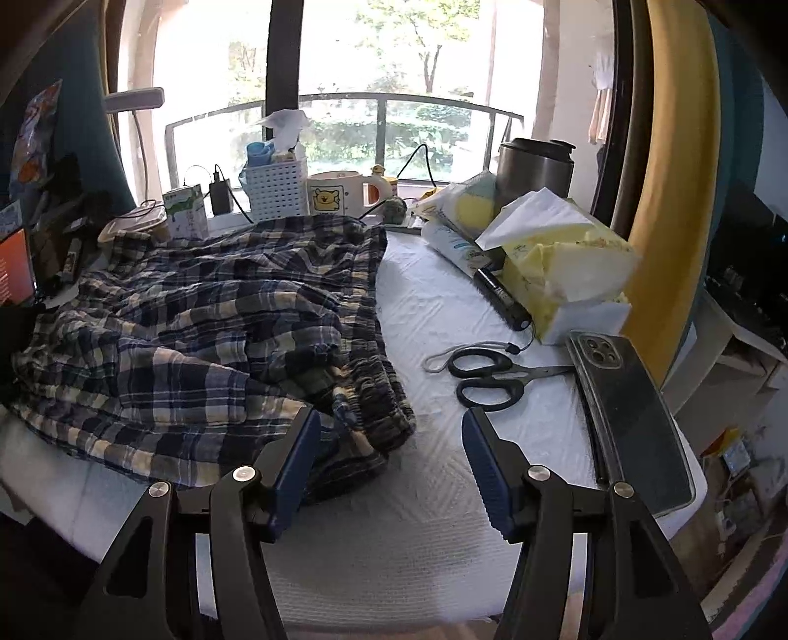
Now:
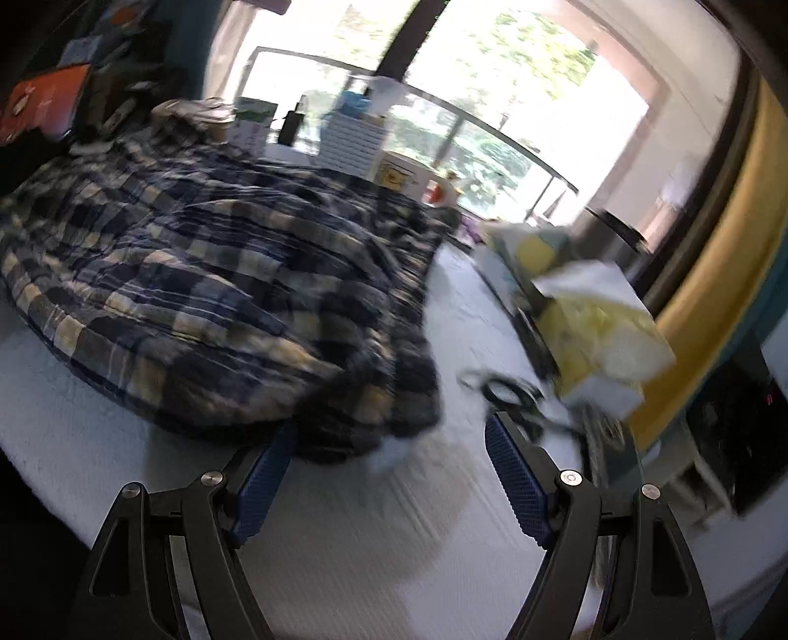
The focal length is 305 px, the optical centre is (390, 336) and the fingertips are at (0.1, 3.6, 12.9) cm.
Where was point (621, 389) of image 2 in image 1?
[597, 307]
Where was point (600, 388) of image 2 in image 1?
[572, 316]
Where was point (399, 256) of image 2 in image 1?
[343, 278]
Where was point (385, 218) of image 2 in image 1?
[326, 244]
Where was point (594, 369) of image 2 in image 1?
[558, 302]
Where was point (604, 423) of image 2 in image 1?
[589, 349]
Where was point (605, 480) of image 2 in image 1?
[604, 413]
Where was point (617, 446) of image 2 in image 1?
[613, 366]
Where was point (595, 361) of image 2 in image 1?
[555, 294]
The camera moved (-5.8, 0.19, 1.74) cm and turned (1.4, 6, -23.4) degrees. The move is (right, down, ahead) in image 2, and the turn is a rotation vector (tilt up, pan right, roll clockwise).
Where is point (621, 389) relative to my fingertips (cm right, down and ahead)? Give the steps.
In image 1: (597, 307)
Lens distortion: too large to triangulate
Depth ≈ 21.0 cm
Right of the camera ≈ 20.5 cm
Down from the camera ≈ 4.6 cm
From the fingertips = (right, down, depth) - fingertips = (20.5, 4.6, 21.0) - (0.1, 3.6, 12.9) = (20.4, 1.0, 8.1) cm
Between the fingers? no
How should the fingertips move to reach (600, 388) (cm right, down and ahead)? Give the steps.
In image 1: (572, 316)
Lens distortion: too large to triangulate
Depth ≈ 21.3 cm
Right of the camera ≈ 17.9 cm
Down from the camera ≈ 4.4 cm
From the fingertips = (right, down, depth) - fingertips = (17.9, 4.4, 21.3) - (0.1, 3.6, 12.9) = (17.8, 0.8, 8.4) cm
Between the fingers? no
